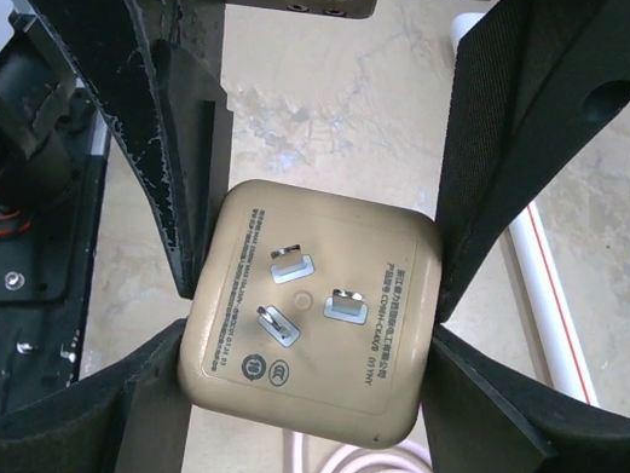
The distance between the lens and point (475,253) is 120 mm.
Point (475,253) and point (237,394) are 63 mm apart.
In camera coordinates, point (535,417) has a depth of 74 mm.
